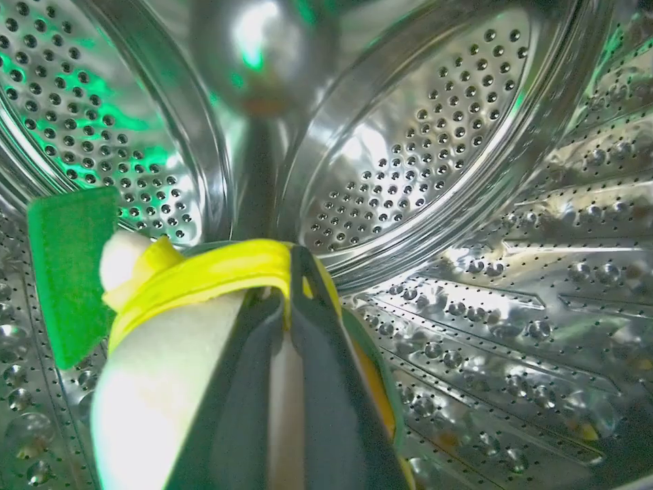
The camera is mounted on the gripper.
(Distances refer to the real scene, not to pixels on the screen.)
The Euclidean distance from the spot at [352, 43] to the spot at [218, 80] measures 118 mm.
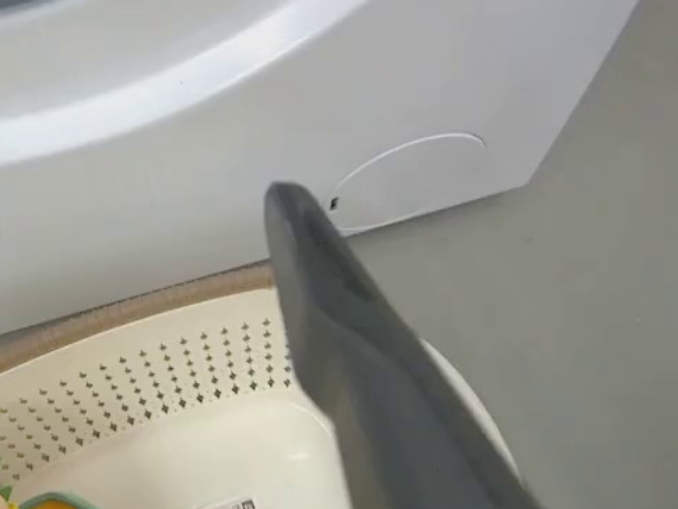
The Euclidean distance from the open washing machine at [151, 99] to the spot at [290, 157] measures 104 mm.
